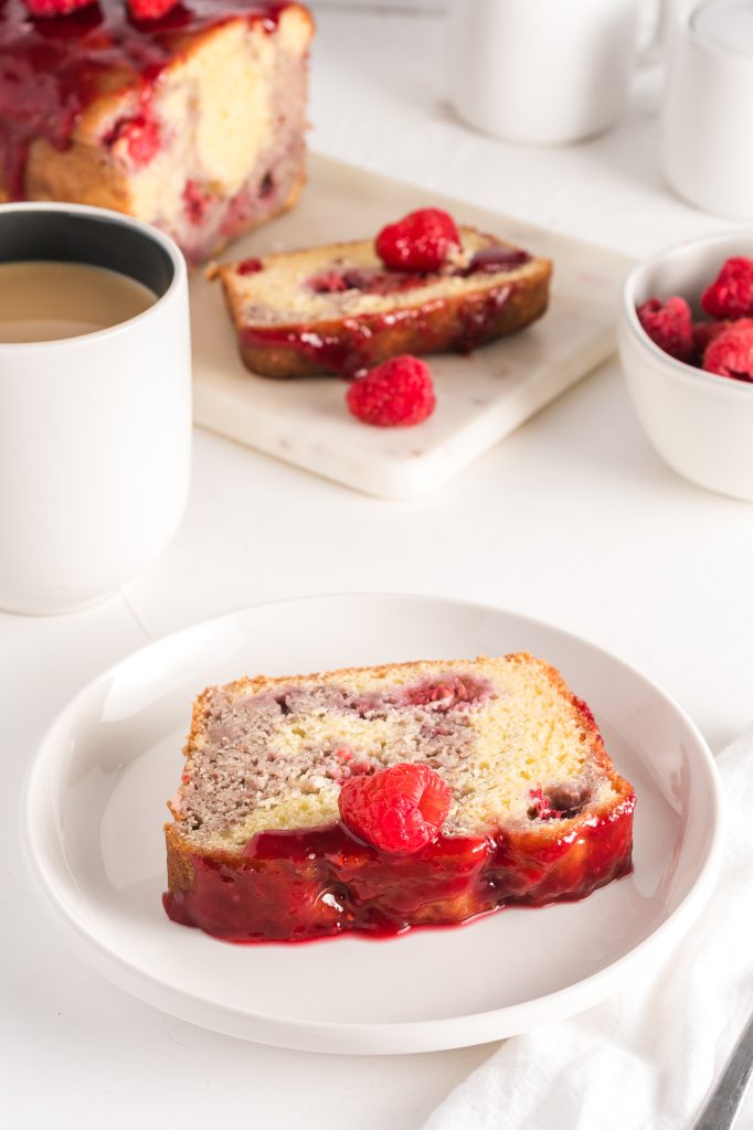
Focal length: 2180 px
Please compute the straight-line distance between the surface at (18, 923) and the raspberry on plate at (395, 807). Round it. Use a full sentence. The estimated distance from the raspberry on plate at (395, 807) to the surface at (18, 923) is 0.11 m.
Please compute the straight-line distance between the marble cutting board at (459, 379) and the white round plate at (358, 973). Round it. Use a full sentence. The estimated distance from the white round plate at (358, 973) to the marble cutting board at (459, 379) is 0.30 m.
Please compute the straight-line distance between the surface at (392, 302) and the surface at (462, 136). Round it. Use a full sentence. The estimated distance from the surface at (462, 136) to the surface at (392, 302) is 0.28 m.
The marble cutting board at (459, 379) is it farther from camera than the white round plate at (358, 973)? yes
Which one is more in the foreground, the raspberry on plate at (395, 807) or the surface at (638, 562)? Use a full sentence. Looking at the raspberry on plate at (395, 807) and the surface at (638, 562), what sits nearer the lens is the raspberry on plate at (395, 807).
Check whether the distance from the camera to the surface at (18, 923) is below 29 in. yes
